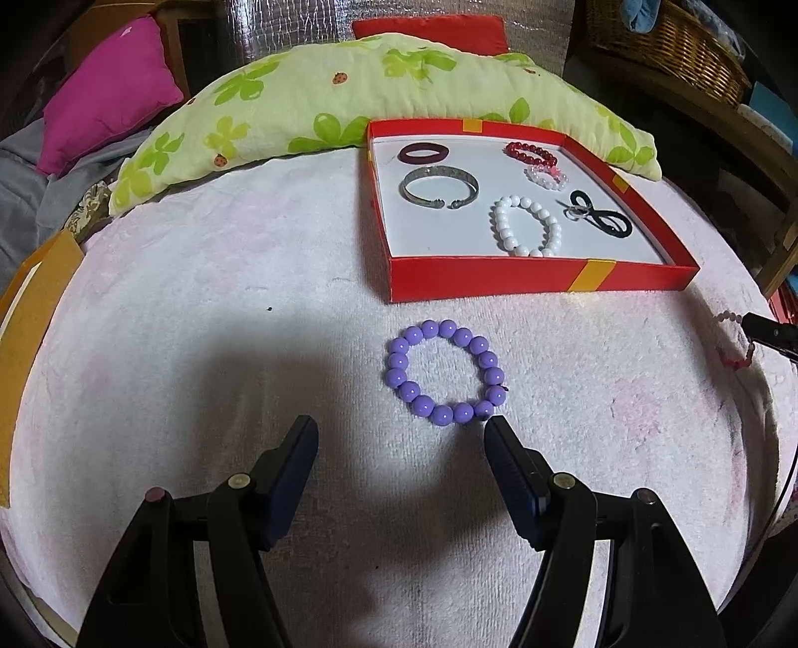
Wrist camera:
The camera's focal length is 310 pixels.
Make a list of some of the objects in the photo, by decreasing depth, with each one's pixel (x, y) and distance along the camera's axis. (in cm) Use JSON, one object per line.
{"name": "dark red bangle", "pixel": [514, 150], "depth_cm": 27.8}
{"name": "dark red bangle", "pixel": [441, 152], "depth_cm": 27.2}
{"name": "silver cuff bracelet", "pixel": [466, 178], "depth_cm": 24.0}
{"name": "black cord bracelet", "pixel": [615, 224], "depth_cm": 22.3}
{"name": "white bead bracelet", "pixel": [552, 229], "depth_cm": 19.9}
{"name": "red box", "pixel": [411, 278], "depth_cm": 15.4}
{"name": "purple bead bracelet", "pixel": [395, 378], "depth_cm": 14.1}

